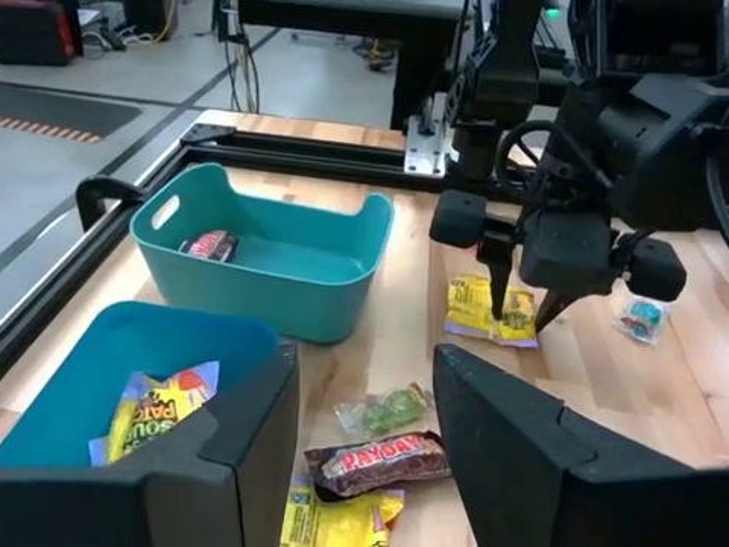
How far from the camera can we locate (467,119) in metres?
0.564

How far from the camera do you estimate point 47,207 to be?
1.997 meters

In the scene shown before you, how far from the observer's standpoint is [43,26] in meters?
3.154

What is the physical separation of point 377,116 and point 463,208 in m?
2.704

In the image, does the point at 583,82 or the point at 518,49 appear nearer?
the point at 583,82

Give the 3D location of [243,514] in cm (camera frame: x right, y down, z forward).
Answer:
(-1.5, 3.0, 5.9)

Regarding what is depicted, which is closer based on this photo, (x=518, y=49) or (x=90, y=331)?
(x=90, y=331)

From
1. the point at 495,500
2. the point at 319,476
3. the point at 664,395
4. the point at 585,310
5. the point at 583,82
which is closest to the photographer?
the point at 495,500

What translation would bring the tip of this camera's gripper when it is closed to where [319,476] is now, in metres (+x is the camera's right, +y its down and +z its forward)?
(-0.029, 0.104, 0.188)

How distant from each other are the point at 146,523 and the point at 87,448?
1.093ft

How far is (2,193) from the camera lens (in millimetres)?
2045

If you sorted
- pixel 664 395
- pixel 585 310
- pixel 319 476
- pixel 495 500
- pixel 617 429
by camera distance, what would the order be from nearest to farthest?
pixel 495 500 → pixel 319 476 → pixel 617 429 → pixel 664 395 → pixel 585 310

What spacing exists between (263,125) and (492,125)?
32.8 centimetres

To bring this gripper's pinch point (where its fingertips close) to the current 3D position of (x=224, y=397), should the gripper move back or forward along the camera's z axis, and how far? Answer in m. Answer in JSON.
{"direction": "back", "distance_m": 0.034}

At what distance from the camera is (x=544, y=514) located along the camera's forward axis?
65mm

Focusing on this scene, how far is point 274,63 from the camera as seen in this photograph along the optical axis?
11.807ft

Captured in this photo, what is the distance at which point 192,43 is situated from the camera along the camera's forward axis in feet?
12.839

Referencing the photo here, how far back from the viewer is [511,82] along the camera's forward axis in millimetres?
508

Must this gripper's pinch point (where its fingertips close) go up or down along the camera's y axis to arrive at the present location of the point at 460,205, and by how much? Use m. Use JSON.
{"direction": "up", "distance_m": 0.074}

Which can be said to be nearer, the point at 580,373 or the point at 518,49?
the point at 580,373

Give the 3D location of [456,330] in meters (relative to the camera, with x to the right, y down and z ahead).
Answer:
(0.078, 0.049, 0.433)

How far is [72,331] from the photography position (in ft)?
1.271

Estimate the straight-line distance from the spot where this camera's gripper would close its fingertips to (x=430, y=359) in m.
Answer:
0.307

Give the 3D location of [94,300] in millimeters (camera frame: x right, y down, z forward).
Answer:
(-241, 24, 418)

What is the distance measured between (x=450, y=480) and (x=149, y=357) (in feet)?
0.744

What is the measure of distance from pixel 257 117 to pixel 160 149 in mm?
2006

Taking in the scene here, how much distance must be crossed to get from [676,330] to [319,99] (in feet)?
9.607
